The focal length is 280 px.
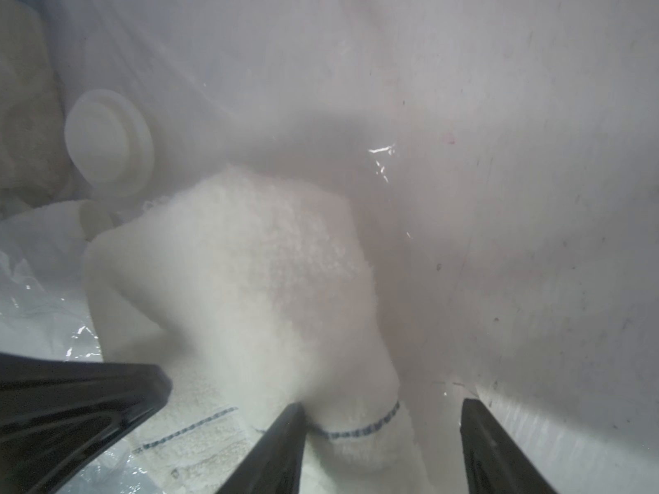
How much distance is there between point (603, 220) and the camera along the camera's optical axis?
78 millimetres

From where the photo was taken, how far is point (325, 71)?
10.5cm

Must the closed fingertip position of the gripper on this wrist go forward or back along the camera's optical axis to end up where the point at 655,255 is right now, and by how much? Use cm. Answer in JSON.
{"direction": "back", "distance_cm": 2.0}

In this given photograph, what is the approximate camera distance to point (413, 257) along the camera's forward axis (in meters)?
0.10

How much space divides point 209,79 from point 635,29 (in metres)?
0.15

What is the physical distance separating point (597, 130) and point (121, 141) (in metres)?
0.20

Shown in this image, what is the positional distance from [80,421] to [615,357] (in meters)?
0.18

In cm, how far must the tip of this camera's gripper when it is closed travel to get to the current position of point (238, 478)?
4.6

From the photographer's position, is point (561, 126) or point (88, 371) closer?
point (561, 126)

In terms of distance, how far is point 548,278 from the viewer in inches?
3.40

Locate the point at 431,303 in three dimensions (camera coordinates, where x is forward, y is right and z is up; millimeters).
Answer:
(105, 40, -21)

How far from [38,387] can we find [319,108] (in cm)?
12.9

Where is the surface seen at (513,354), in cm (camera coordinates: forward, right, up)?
(9.4, 6.7, -3.6)

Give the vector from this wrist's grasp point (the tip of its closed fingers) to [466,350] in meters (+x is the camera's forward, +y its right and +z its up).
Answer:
(0.009, 0.040, 0.015)

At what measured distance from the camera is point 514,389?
9.6cm

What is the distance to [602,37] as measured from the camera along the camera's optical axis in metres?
0.07

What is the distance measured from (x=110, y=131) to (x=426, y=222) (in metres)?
0.17

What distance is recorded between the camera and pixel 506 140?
0.09 metres

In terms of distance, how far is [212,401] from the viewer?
0.399 feet

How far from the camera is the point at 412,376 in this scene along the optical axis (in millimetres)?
112

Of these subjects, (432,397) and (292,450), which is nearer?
(292,450)

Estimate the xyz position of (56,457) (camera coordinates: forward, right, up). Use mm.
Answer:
(105, -95, -69)

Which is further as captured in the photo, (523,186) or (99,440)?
(99,440)

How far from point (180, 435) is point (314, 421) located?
0.07 m

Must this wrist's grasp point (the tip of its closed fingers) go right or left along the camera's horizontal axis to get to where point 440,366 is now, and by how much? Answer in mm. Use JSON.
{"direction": "right", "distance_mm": 31}
